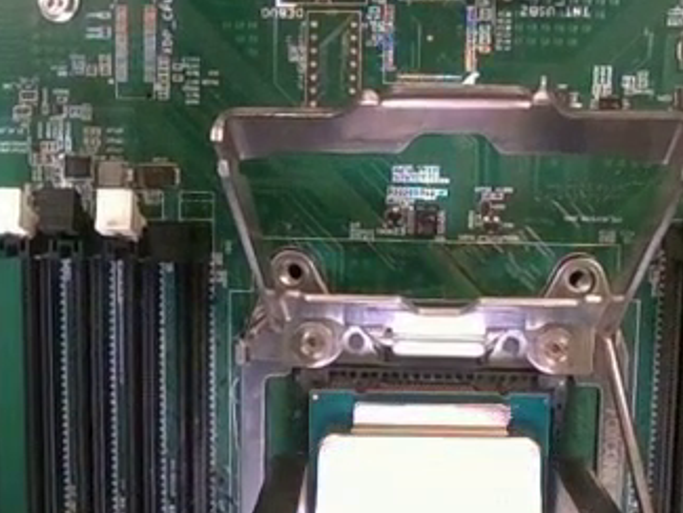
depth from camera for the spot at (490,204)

approximately 0.158 metres

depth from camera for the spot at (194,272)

approximately 0.161 metres

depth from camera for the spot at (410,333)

approximately 0.154 metres

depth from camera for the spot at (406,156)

approximately 0.158 metres

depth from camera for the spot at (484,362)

approximately 0.157 metres

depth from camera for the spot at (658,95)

approximately 0.154 metres

